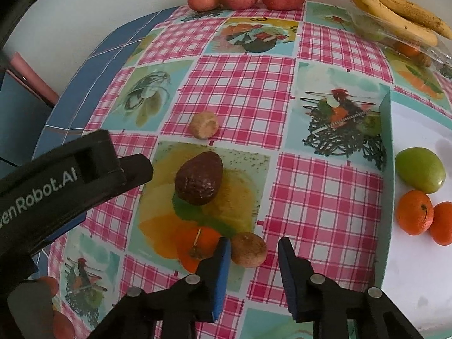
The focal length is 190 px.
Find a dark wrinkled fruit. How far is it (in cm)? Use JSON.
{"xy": [197, 182], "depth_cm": 13.4}
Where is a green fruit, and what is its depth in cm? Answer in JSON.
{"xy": [411, 160], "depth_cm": 11.9}
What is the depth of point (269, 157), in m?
0.162
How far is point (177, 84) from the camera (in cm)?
19.6
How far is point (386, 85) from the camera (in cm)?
16.3
